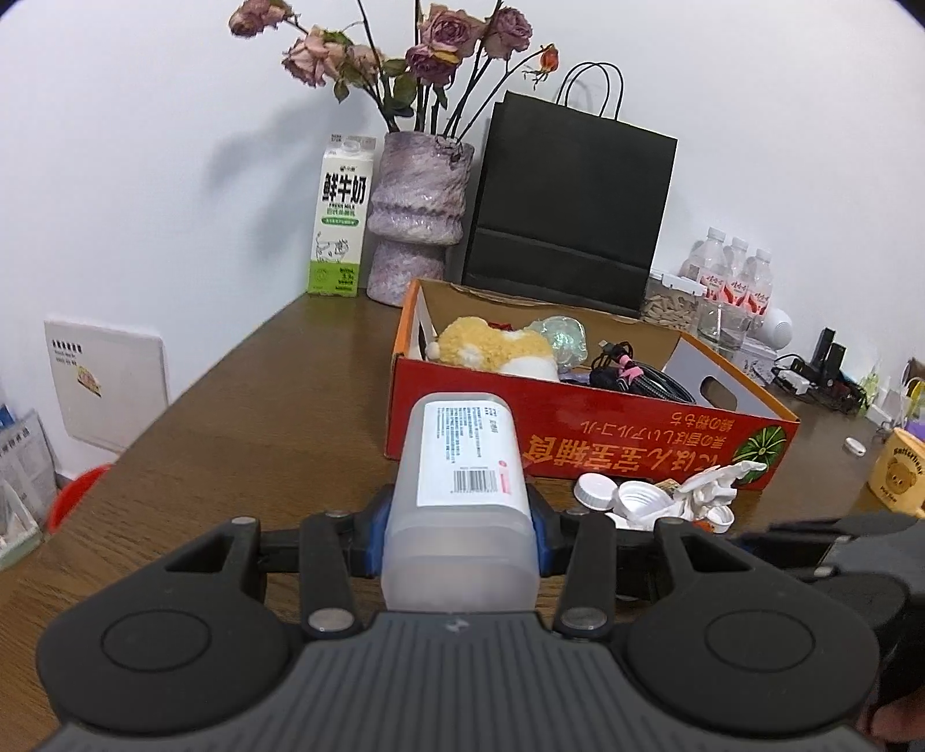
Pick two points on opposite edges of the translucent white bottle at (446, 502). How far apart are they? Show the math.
Actual size ≈ 3.6 cm
Opposite edges: (392, 502), (527, 502)
Apparent size = 527 - 392 = 135 px
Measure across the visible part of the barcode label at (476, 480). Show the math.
Actual size ≈ 1.2 cm
Opposite edges: (453, 481), (496, 480)
Apparent size = sqrt((496 - 453)^2 + (481 - 480)^2) = 43 px
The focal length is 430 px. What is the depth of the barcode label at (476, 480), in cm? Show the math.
Depth = focal length * actual size / apparent size = 430 * 1.2 / 43 = 12.0 cm
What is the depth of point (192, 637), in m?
0.047
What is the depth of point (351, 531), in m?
0.104
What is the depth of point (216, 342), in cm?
73.2
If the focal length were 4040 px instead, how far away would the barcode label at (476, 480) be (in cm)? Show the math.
Depth = focal length * actual size / apparent size = 4040 * 1.2 / 43 = 112.7 cm
